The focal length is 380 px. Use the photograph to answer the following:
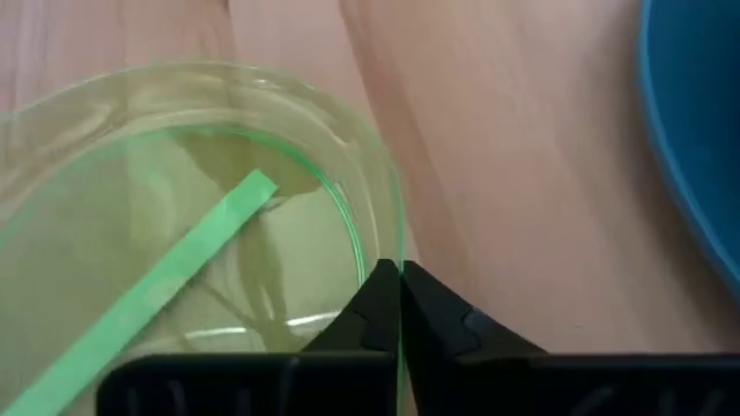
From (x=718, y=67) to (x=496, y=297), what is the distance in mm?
97

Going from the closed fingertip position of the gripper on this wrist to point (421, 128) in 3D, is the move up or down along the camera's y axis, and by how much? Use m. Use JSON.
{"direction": "up", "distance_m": 0.046}

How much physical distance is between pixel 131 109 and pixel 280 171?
6.2 centimetres

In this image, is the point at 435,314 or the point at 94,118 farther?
the point at 94,118

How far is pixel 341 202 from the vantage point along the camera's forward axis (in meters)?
0.124

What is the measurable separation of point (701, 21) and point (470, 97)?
0.240 ft

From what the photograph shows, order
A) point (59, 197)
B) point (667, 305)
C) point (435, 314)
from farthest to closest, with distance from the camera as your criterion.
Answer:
point (59, 197), point (667, 305), point (435, 314)

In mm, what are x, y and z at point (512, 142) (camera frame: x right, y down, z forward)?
(47, -22, 122)

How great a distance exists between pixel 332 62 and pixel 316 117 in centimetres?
2.3

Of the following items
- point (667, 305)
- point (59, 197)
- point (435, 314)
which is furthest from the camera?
point (59, 197)

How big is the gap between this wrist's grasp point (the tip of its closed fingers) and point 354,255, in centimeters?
1.8

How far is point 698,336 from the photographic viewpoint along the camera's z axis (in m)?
0.099

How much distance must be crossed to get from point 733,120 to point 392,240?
0.104m

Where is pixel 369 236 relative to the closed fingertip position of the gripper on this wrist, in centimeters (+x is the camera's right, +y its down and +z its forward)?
(-1.0, -1.0, 1.0)

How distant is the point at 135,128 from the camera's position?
135 mm

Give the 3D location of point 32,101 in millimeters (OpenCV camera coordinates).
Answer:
(-126, -41, 139)

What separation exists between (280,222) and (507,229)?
0.071 meters

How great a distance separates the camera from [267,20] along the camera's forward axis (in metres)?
0.146

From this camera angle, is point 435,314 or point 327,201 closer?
point 435,314

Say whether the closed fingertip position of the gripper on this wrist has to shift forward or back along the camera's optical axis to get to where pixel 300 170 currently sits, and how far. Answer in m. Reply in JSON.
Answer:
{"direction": "forward", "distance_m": 0.020}

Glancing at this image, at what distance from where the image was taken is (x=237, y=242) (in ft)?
0.394

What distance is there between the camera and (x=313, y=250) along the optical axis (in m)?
0.119

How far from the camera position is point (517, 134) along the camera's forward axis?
123mm

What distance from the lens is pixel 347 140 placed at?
0.127 meters

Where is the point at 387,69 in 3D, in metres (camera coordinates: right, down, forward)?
(0.007, -0.051, 0.134)

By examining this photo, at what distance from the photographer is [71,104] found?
0.135 m

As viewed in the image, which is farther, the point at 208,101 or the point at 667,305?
the point at 208,101
